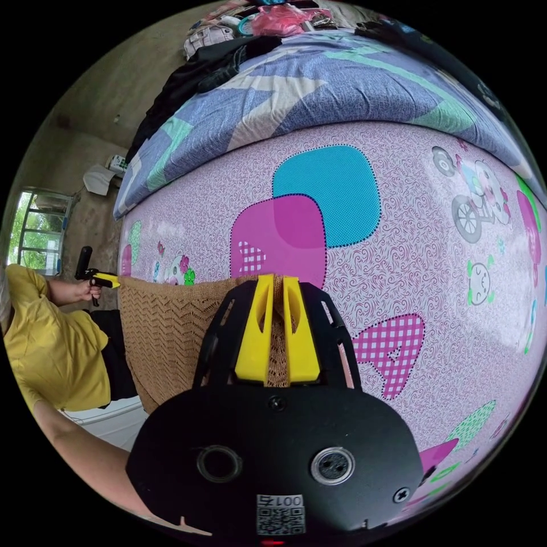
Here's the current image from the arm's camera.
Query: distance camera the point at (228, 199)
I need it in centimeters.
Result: 22.9 centimeters
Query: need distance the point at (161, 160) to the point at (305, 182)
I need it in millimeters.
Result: 346 millimeters
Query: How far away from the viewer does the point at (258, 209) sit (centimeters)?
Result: 20.6 centimeters
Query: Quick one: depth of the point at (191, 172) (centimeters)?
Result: 27.7 centimeters
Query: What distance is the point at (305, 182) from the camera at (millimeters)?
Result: 180 millimeters
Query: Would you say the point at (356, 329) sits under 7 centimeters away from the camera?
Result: no
